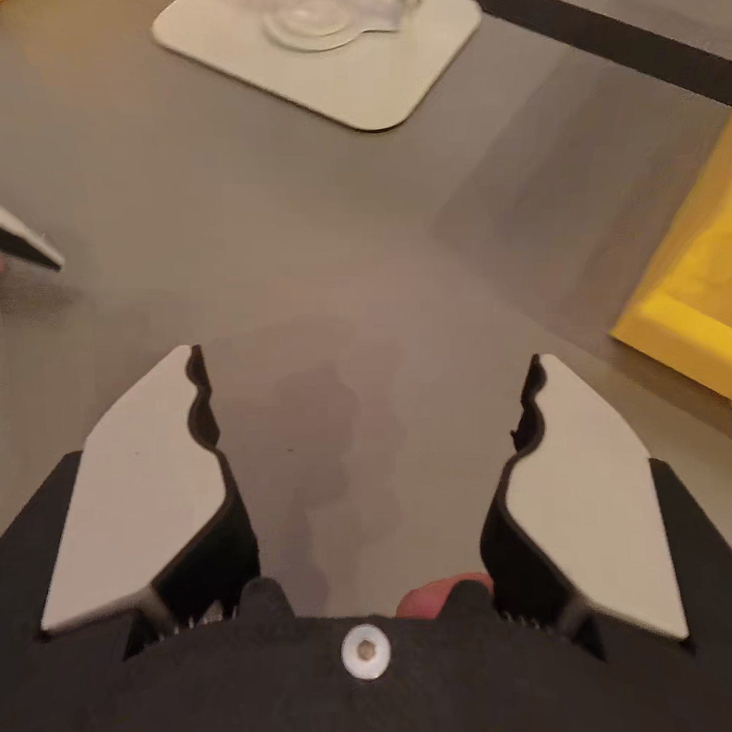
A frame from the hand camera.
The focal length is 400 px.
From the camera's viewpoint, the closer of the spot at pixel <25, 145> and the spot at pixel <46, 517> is the spot at pixel <46, 517>.
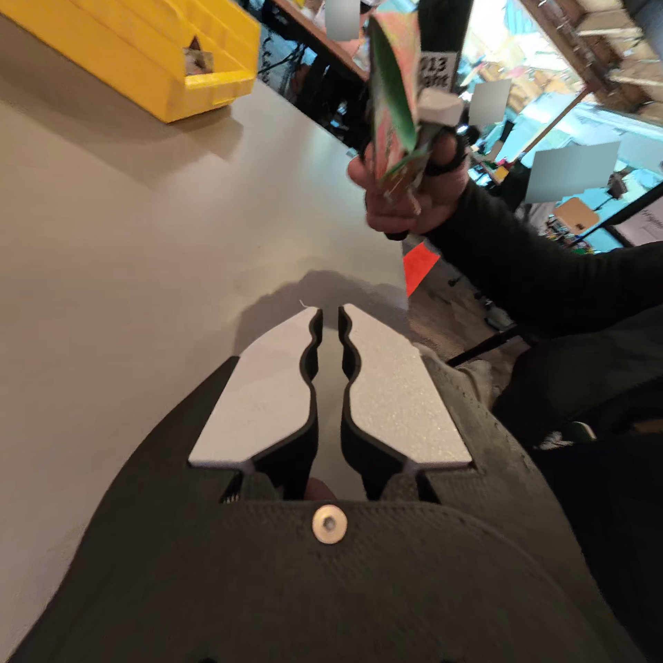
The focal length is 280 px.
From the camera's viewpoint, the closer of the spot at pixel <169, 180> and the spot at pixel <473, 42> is the spot at pixel <169, 180>.
